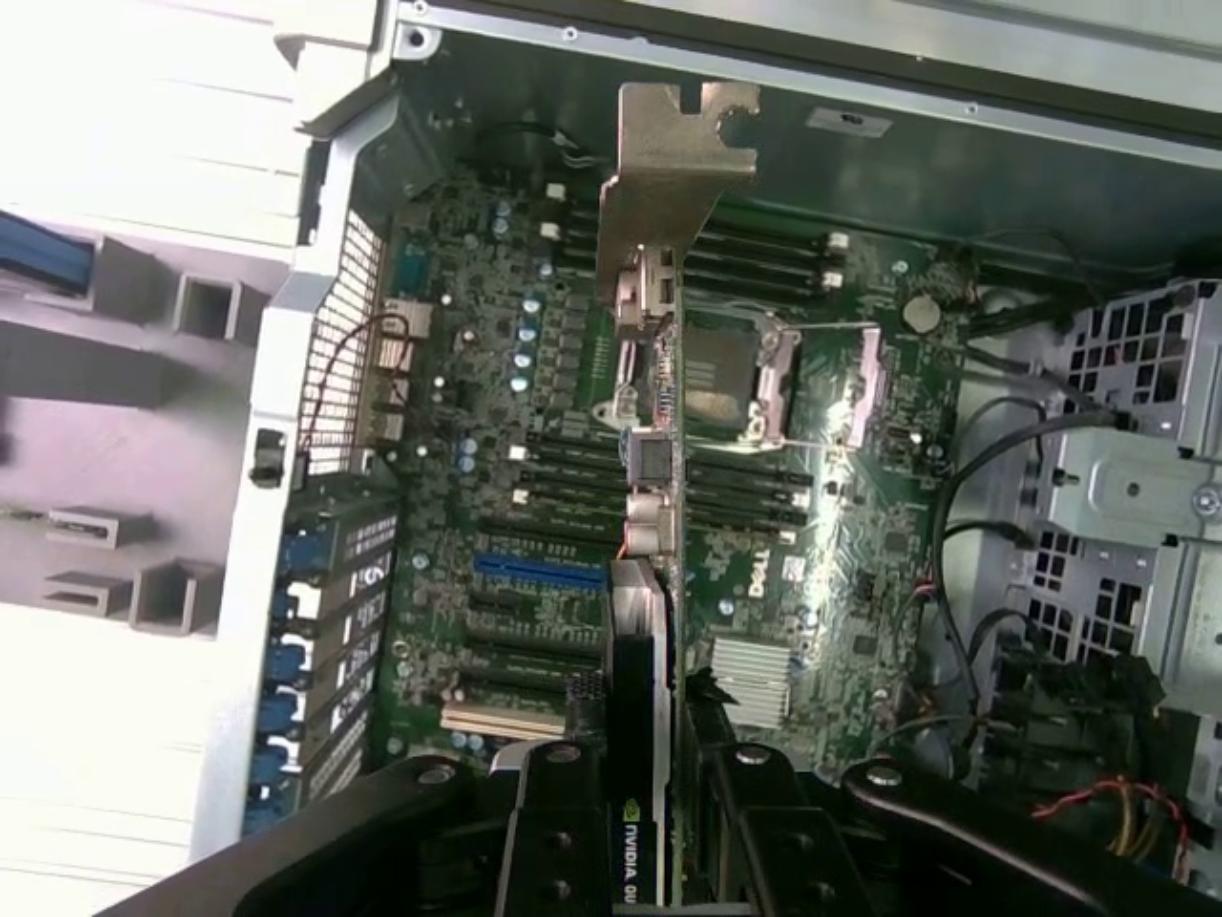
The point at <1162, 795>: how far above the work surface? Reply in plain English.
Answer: It's 10.4 centimeters up.
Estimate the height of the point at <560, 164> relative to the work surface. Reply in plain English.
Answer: Its height is 3.5 centimeters.
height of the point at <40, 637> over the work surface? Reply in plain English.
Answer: Its height is 0.0 centimeters.
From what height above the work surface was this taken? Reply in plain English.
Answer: It's 41.8 centimeters up.
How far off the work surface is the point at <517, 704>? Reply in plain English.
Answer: It's 2.0 centimeters up.
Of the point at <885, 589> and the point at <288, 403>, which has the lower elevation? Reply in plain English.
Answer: The point at <885, 589> is lower.
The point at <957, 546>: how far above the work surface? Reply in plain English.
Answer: Its height is 0.0 centimeters.
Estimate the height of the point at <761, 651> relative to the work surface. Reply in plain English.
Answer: Its height is 2.1 centimeters.
